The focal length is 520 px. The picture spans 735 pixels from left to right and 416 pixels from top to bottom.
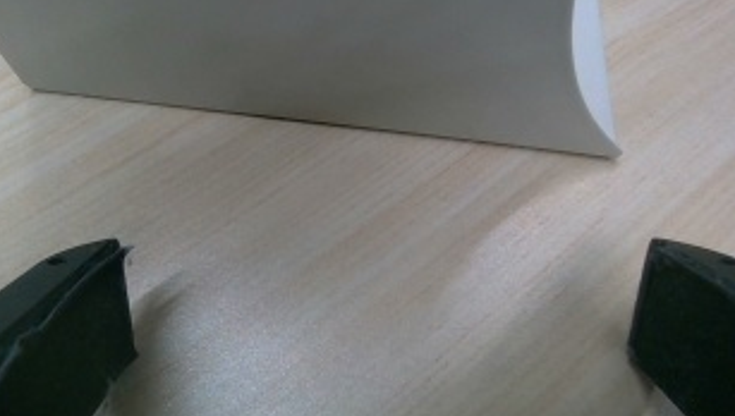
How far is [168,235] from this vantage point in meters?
0.11

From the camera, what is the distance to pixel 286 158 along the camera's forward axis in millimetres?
119

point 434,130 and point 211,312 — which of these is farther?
point 434,130

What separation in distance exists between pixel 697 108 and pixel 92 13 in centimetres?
14.0

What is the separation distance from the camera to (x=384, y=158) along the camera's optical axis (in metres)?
0.12

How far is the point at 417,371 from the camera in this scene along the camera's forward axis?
9.7 cm

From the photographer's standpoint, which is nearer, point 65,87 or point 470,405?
point 470,405

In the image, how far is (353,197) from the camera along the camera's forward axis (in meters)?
0.12

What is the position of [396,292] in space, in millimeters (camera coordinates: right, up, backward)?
(6, -17, -105)

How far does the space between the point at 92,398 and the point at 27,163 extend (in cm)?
7.0

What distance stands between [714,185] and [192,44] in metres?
0.12

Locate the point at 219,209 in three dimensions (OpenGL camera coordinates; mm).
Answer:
(-32, 0, -111)

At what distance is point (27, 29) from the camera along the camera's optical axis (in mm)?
102

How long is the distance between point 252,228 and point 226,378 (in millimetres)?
32

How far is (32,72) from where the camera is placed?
0.383ft

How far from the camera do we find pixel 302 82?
11.1cm

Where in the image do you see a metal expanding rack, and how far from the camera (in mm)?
[298,34], 100 mm
